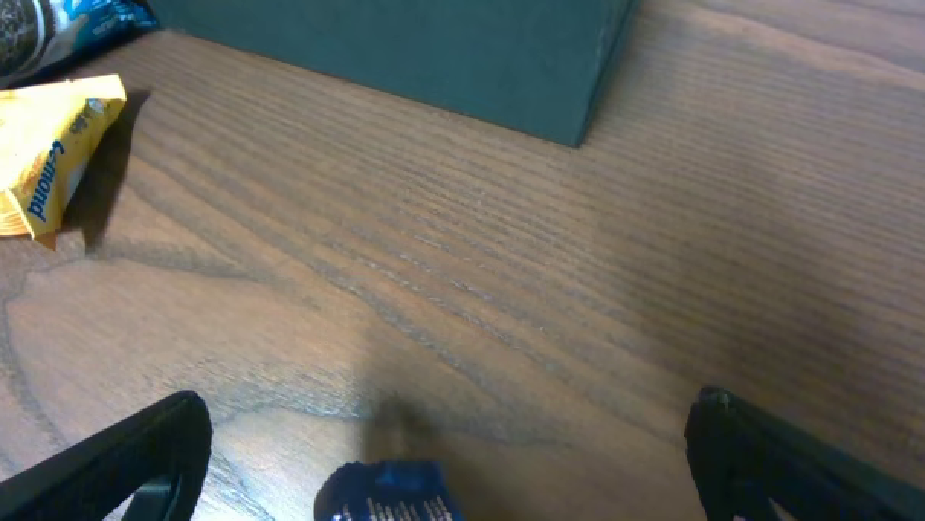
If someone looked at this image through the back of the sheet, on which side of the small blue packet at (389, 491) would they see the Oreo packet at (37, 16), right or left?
Right.
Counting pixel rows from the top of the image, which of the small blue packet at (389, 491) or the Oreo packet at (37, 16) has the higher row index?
The small blue packet.
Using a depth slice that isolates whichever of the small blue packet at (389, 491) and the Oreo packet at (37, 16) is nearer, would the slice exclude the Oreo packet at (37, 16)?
Yes.
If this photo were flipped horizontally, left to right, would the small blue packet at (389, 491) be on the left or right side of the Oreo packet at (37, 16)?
Left.
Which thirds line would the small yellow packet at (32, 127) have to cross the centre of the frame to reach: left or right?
Right.
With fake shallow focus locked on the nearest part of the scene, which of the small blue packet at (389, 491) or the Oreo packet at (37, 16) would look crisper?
The small blue packet.
